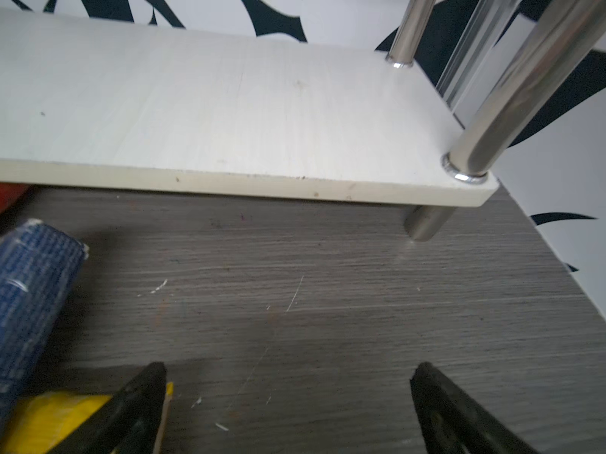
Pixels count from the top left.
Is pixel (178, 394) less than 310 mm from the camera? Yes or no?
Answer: Yes
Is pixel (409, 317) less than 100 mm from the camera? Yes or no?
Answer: No
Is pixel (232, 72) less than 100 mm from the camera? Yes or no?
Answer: No
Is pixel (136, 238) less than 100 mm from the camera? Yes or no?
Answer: No
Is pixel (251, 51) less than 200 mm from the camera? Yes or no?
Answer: No
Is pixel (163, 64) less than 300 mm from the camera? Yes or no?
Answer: Yes
